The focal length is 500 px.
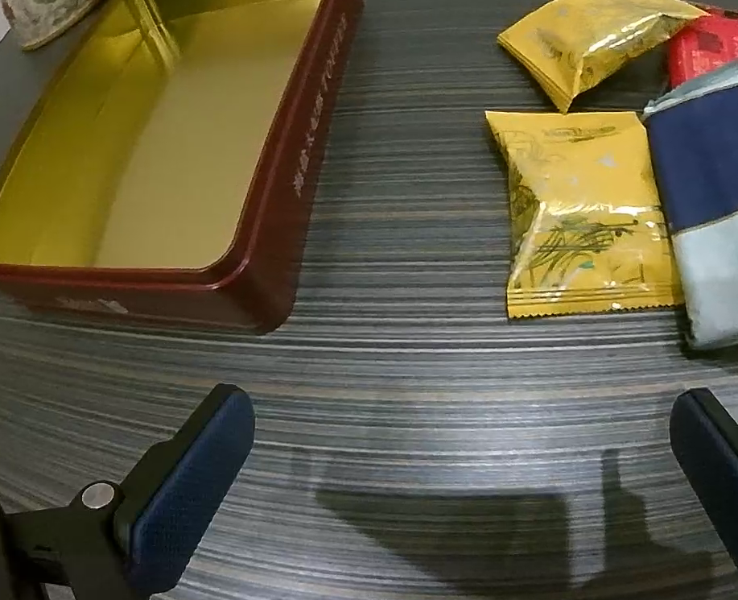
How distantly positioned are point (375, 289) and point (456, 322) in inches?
1.35

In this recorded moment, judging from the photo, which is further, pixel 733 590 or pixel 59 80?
pixel 59 80

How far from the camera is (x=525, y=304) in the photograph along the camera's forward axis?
0.17 meters

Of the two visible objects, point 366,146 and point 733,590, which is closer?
point 733,590

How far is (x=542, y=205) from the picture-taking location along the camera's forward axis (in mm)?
173

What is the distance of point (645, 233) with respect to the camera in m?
0.17

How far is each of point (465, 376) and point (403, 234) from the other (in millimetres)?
63

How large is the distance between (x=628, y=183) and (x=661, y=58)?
10.6 cm

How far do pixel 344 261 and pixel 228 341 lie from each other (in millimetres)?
58

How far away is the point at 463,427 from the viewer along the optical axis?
0.17m

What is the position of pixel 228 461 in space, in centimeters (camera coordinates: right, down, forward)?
(-3.0, 3.4, 9.9)

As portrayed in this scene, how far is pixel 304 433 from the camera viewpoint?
0.579 ft

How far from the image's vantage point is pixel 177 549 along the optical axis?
0.08 m

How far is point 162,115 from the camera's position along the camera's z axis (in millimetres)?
263

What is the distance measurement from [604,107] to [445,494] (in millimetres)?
186

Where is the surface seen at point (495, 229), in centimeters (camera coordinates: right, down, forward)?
(5.0, -2.8, 19.2)

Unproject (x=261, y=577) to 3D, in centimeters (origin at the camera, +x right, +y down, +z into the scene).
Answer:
(-4.2, 10.0, 15.8)

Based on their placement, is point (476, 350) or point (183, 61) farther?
point (183, 61)

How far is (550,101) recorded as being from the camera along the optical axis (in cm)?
21.4

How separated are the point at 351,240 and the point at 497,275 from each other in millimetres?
61

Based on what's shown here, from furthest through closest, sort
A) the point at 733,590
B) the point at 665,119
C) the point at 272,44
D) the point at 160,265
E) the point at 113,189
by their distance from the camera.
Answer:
the point at 272,44 > the point at 113,189 > the point at 160,265 > the point at 665,119 > the point at 733,590

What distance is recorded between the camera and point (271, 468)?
174 mm

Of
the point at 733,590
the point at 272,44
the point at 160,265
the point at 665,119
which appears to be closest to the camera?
the point at 733,590
